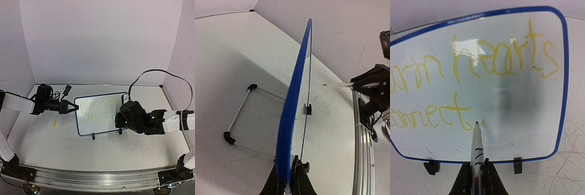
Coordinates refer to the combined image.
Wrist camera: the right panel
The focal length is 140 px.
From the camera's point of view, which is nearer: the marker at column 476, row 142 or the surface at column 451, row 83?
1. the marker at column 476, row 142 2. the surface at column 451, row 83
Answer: 1
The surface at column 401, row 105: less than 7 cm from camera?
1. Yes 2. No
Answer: 2
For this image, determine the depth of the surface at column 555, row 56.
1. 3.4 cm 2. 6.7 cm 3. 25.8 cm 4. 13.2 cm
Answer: 4
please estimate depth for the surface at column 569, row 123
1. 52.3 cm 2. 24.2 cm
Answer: 2
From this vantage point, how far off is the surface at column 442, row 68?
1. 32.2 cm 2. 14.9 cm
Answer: 2
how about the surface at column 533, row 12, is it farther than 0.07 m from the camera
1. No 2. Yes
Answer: 2
